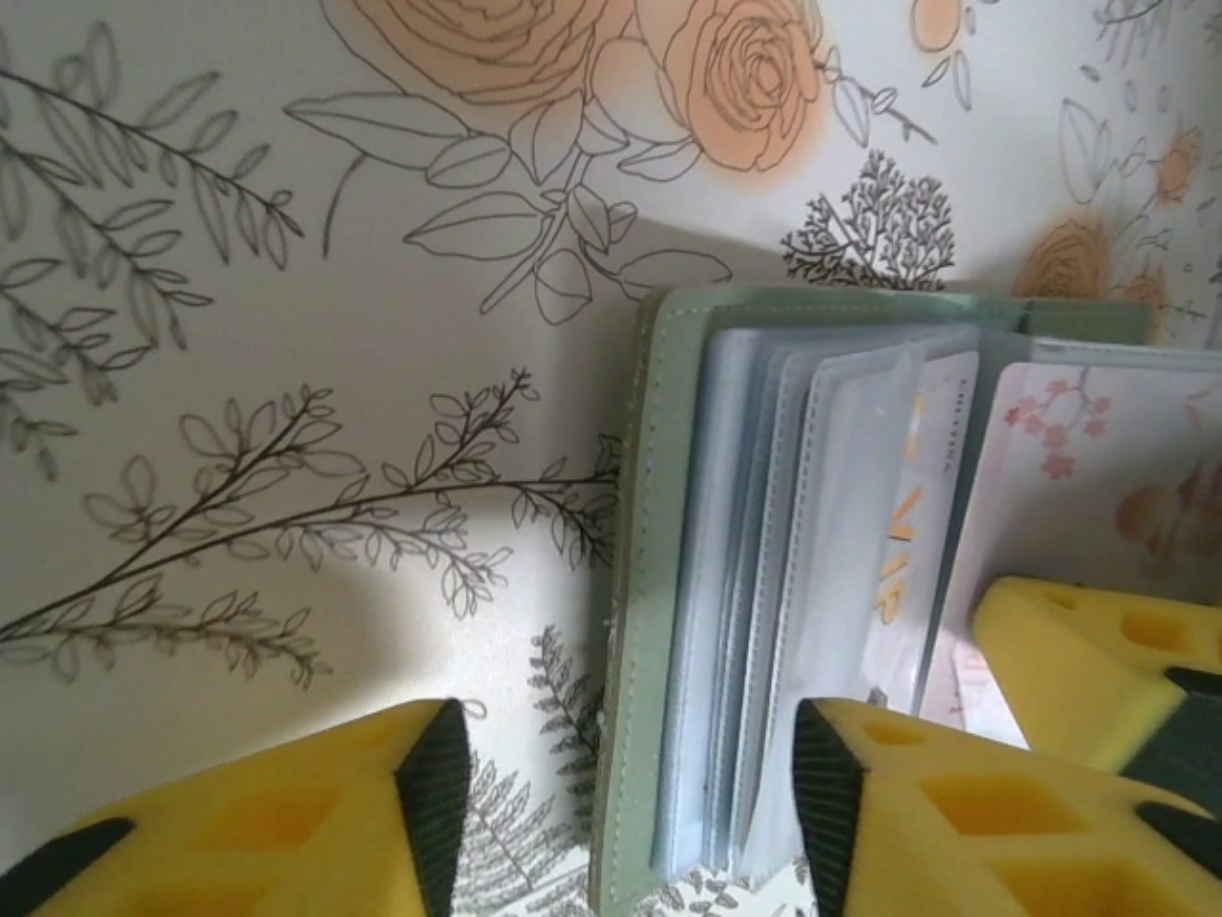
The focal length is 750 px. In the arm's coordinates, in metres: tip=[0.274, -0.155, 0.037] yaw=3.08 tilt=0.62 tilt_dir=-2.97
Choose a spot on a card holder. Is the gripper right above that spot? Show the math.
Card holder: at (636, 631)
Where the gripper would land: (536, 644)
Offset right in the image ≈ 0.014 m
Offset up in the image ≈ 0.001 m
Image right, in the arm's axes = (cos(yaw), sin(yaw)) = (cos(3.08), sin(3.08)) = (-0.998, 0.062)
Image up, in the arm's axes = (-sin(yaw), cos(yaw)) = (-0.062, -0.998)
Move = offset right × image right + offset up × image up = 0.014 × (-0.998, 0.062) + 0.001 × (-0.062, -0.998) = (-0.014, 0.000) m
Goal = tip + move = (0.274, -0.155) + (-0.014, 0.000) = (0.260, -0.155) m
Length of the move = √((-0.014)² + 0.000²) = 0.014 m
Lined up (within 0.02 m)? 0.014 < 0.02, so yes
